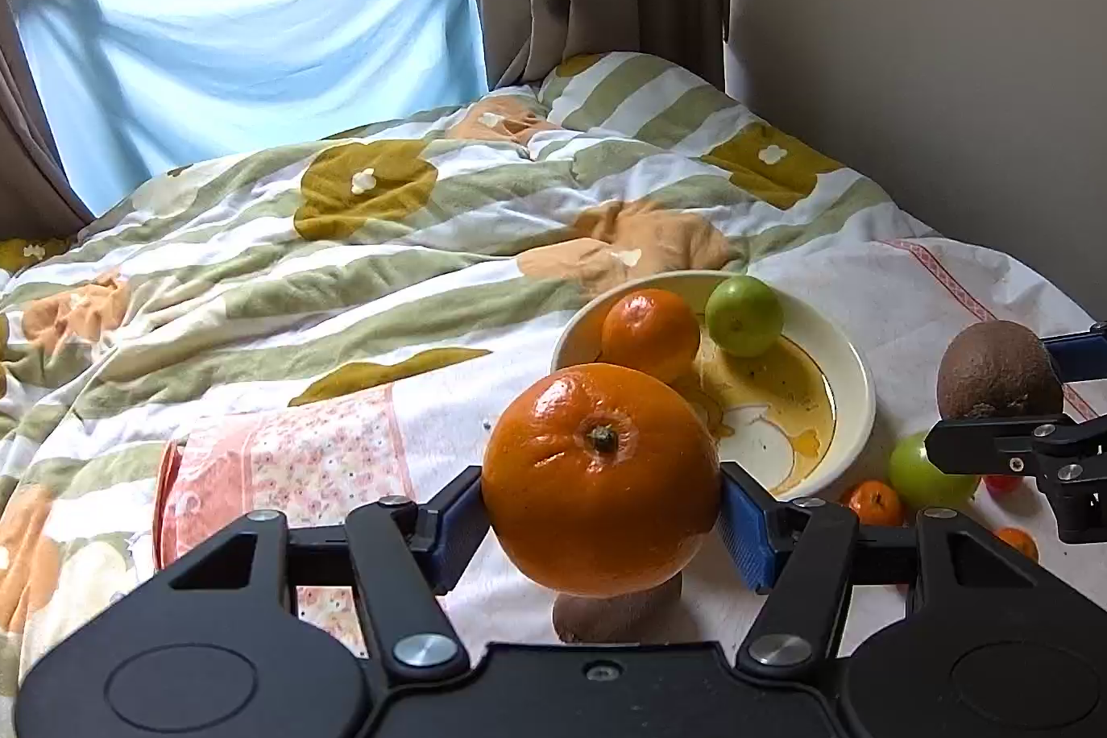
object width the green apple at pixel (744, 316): 5.3 centimetres
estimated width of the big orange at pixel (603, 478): 5.1 centimetres
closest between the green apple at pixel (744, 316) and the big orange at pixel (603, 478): The big orange
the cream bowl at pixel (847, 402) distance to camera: 35.0 centimetres
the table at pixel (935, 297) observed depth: 45.2 centimetres
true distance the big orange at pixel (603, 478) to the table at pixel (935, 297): 44.0 centimetres
